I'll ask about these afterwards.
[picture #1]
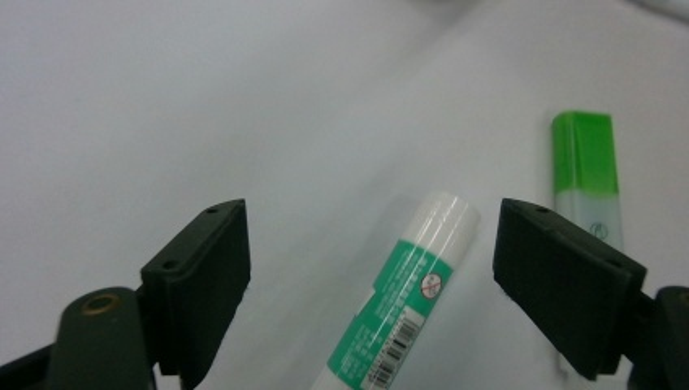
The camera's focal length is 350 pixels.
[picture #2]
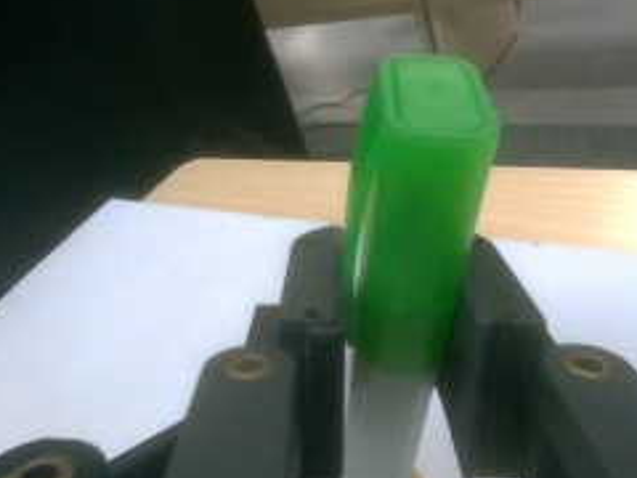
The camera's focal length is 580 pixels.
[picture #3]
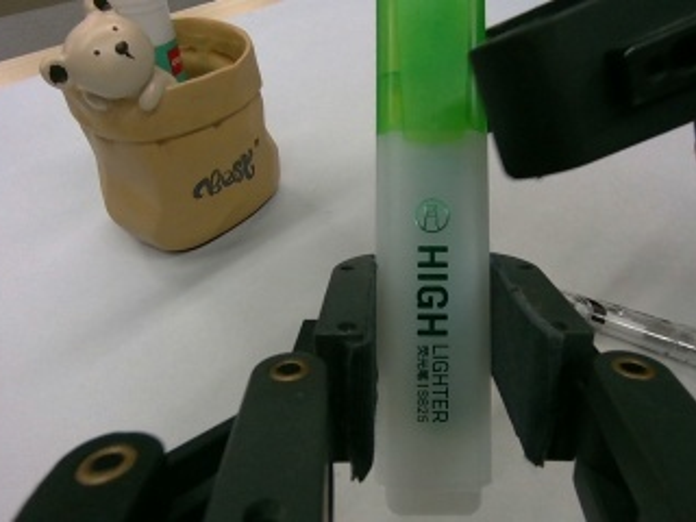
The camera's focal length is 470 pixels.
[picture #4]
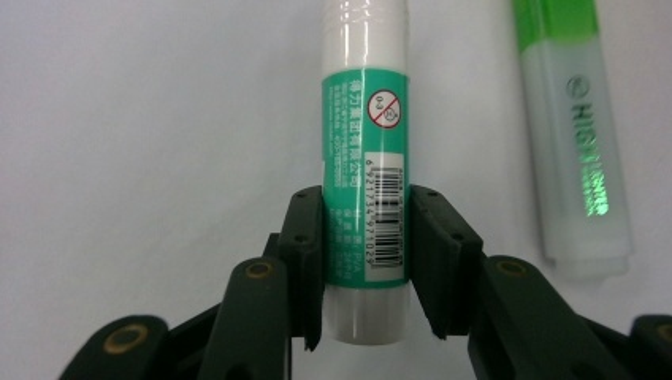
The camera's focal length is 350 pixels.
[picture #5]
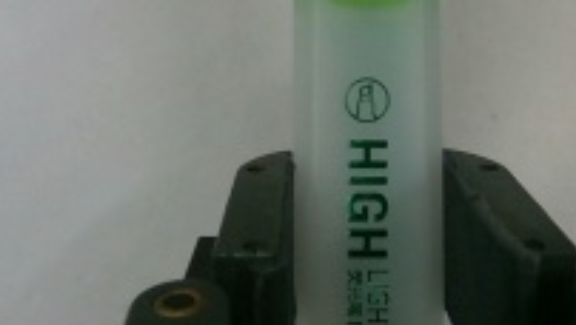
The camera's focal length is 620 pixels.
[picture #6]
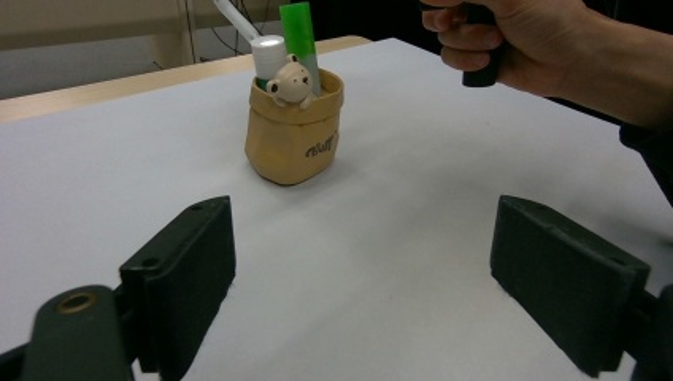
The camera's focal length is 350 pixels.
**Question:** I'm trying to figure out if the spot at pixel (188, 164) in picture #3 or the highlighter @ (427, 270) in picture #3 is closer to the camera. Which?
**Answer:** highlighter @ (427, 270) in picture #3

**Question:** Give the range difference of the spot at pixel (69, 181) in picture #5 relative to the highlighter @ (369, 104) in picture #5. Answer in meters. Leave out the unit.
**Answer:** 0.070

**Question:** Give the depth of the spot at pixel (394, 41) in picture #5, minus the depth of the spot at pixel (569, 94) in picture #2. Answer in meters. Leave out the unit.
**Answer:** -1.653

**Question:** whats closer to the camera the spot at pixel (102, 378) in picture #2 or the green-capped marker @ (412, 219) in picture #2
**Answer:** green-capped marker @ (412, 219) in picture #2

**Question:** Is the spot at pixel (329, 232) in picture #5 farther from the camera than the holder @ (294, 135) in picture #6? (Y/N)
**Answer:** N

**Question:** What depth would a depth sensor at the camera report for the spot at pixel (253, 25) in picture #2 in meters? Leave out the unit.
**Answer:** 1.230

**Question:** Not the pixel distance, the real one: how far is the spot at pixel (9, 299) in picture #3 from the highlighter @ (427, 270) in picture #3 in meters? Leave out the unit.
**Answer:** 0.213

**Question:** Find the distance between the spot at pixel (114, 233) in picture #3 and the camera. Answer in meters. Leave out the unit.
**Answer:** 0.246

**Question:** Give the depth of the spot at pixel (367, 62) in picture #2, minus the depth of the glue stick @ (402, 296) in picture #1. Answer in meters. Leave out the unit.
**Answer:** 2.284

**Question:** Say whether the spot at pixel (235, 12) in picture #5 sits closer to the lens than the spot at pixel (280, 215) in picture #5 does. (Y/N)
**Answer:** N

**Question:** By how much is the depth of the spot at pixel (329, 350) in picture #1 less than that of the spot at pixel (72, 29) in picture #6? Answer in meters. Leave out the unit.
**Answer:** 1.223

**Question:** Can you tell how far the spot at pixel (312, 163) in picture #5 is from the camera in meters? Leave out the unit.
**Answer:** 0.085

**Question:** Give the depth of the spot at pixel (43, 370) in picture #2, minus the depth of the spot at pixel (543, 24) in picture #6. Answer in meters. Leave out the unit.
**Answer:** 0.157

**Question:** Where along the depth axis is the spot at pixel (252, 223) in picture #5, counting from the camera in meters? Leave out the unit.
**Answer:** 0.077

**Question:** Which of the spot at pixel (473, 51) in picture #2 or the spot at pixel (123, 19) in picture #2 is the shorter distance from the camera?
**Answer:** spot at pixel (123, 19) in picture #2

